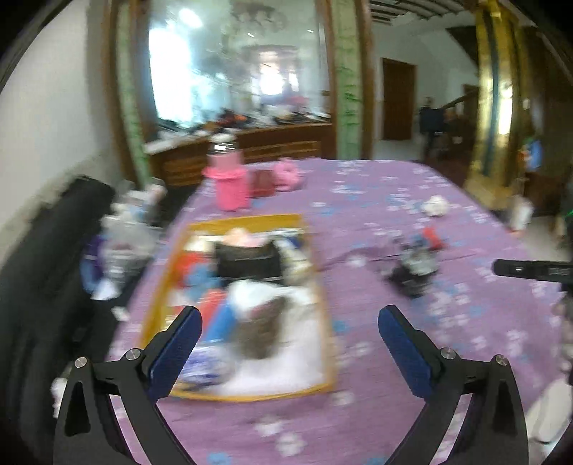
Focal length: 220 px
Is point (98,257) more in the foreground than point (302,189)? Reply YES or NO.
NO
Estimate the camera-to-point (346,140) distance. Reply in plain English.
I'd estimate 53.2 inches.
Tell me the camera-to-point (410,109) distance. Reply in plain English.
137.1 inches from the camera.
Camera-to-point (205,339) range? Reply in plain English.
Its depth is about 8.9 inches.
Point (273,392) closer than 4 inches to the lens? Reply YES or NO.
NO
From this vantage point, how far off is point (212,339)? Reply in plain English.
About 9.0 inches.
